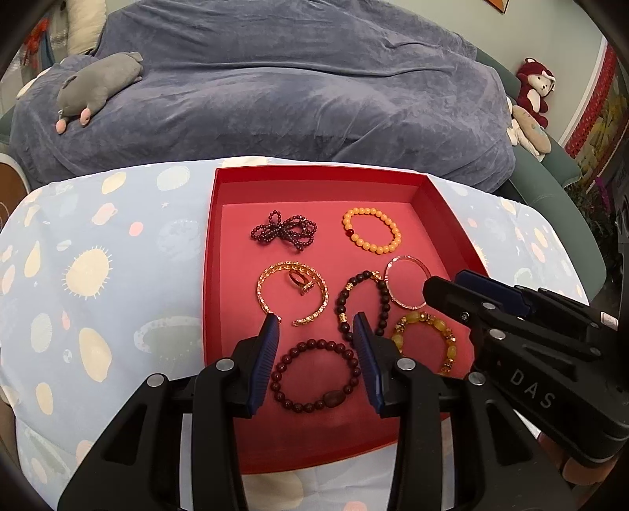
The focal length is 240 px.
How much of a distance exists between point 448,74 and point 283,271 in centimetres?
127.9

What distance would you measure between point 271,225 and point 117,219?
0.188m

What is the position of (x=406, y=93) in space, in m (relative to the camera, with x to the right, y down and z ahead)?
(0.384, -0.679, 0.797)

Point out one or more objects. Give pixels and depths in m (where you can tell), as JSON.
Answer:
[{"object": "blue-grey blanket", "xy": [295, 86], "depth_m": 0.620}, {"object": "red tray", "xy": [210, 251], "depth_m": 0.164}, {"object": "gold ring", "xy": [301, 282]}, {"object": "black bead bracelet", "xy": [355, 280]}, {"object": "open gold bangle", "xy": [272, 275]}, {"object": "grey plush animal", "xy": [98, 84]}]

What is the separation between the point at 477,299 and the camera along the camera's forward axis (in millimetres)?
101

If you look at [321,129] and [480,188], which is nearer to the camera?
[321,129]

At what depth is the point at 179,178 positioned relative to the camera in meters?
0.257

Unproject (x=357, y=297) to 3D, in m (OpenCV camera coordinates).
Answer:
(0.038, 0.037, 0.209)

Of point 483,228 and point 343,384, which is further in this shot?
point 483,228

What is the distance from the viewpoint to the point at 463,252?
0.712 ft

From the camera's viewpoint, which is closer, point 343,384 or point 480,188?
point 343,384

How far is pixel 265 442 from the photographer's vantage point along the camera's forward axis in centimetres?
12.7

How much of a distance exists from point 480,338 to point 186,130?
0.750m

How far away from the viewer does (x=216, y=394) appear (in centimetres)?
6.1

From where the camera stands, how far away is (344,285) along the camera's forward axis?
0.700 ft

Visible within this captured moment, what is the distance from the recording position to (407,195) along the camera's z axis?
28.4 cm

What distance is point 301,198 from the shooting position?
25.7 cm

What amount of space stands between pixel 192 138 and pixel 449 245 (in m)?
0.685
